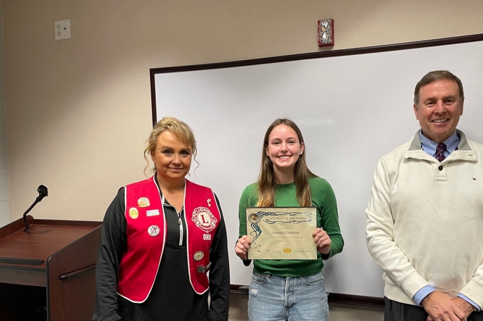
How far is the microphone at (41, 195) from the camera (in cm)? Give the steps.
Edge pixels: (45, 186), (24, 229)
Real size across the view ≈ 27.7 cm
Apparent size = √((45 - 24)² + (229 - 186)²) = 48 px
Focal length ≈ 410 px
Distance = focal length × real size / apparent size = 410 × 27.7 / 48 = 236.6 cm
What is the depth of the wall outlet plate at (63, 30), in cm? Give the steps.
Edge pixels: (62, 20), (62, 39)
Real size across the view ≈ 12.6 cm
Apparent size = 39 - 20 = 19 px
Distance = focal length × real size / apparent size = 410 × 12.6 / 19 = 271.9 cm
